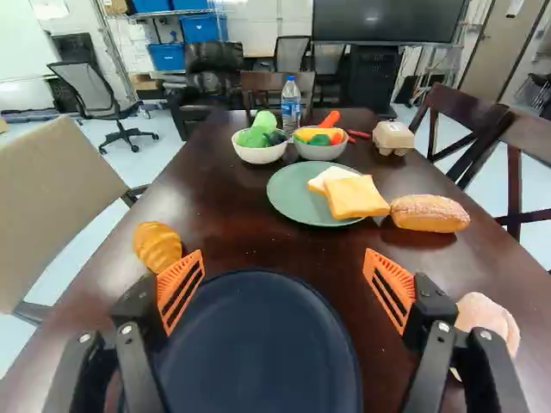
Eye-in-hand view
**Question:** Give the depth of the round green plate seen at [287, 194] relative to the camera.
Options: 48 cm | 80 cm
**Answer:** 48 cm

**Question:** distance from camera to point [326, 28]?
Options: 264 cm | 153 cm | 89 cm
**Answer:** 264 cm

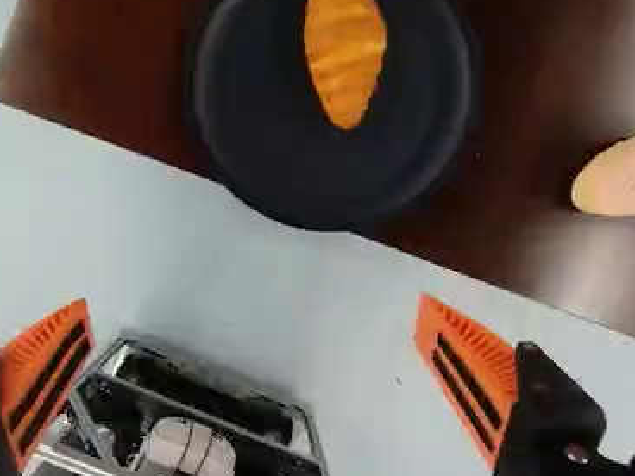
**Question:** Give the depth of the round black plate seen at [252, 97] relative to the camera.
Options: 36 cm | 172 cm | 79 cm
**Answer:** 36 cm

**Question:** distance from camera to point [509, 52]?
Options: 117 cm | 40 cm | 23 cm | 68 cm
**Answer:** 40 cm

